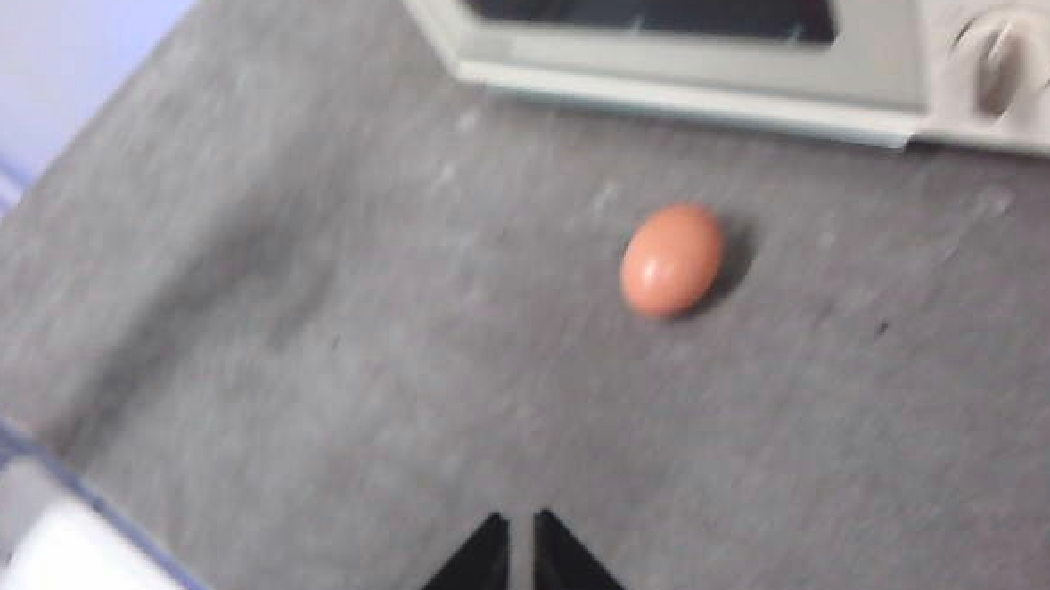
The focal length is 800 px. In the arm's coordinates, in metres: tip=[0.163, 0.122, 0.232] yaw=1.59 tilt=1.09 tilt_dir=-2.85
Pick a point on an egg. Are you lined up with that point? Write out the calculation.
Egg: at (672, 262)
Where the gripper would land if lowered vertically: below the picture
Gap right in the picture ≈ -0.005 m
Gap up in the picture ≈ 0.200 m
Picture right, in the arm's axes = (cos(yaw), sin(yaw)) = (cos(1.59), sin(1.59)) = (-0.019, 1.000)
Picture up, in the arm's axes = (-sin(yaw), cos(yaw)) = (-1.000, -0.019)
Move = gap right * picture right + gap up * picture up = -0.005 * (-0.019, 1.000) + 0.200 * (-1.000, -0.019) = (-0.200, -0.009) m
New position = tip + move = (0.163, 0.122) + (-0.200, -0.009) = (-0.037, 0.113) m
Length of the move = sqrt((-0.200)^2 + (-0.009)^2) = 0.200 m
Lined up (within 0.02 m)? 0.200 >= 0.02, so no
